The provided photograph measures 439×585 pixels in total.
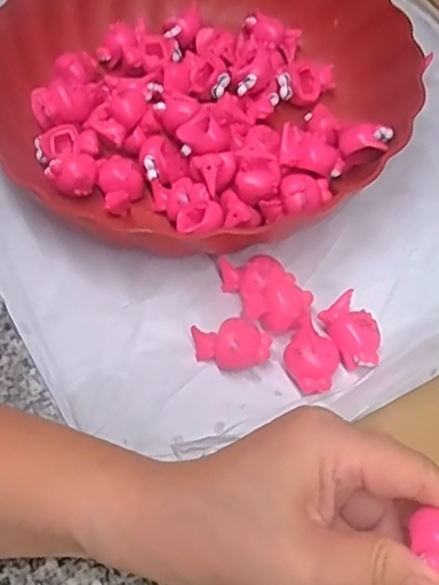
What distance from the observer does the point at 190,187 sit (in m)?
0.34

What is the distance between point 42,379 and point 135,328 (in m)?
0.06

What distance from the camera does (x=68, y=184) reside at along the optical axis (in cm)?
35.2

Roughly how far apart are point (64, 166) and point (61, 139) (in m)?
0.03

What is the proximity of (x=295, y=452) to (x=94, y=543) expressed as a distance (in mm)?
81

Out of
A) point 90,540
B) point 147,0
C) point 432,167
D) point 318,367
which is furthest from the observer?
point 147,0

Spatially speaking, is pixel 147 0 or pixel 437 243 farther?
pixel 147 0

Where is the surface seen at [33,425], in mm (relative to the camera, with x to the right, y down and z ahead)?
(-76, 55, 250)

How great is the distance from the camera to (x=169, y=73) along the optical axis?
1.288 feet

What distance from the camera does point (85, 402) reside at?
29.9cm

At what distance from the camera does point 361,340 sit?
298mm

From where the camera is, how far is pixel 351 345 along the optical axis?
29.9cm

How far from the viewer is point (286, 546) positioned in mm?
197

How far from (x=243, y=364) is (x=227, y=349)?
0.49 inches

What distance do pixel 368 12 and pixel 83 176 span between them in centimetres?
20.3

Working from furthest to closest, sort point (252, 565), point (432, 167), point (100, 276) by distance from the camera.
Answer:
point (432, 167) → point (100, 276) → point (252, 565)

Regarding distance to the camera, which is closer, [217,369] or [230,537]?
[230,537]

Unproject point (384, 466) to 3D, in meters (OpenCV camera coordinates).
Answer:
(0.056, 0.059, 0.208)

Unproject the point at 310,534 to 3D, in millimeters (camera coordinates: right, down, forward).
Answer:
(30, 80, 200)

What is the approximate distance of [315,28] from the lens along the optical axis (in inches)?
17.15

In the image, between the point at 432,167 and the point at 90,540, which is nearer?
the point at 90,540

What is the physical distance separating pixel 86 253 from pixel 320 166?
0.435ft

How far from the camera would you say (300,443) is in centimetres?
21.0
